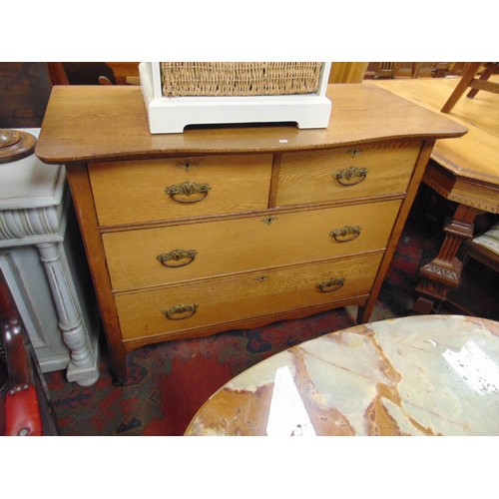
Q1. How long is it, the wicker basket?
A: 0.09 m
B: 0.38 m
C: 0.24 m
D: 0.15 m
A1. B

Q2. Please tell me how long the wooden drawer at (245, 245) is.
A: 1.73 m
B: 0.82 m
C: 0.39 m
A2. B

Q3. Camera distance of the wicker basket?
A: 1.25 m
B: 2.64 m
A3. A

